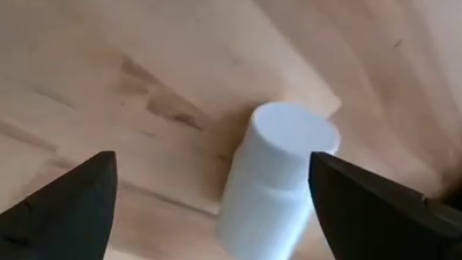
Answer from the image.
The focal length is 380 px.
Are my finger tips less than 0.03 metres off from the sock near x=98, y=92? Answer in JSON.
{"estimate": null}
Point to a smooth white pill bottle, then give the depth in meters. Answer in JSON.
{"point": [276, 186], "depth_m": 0.14}
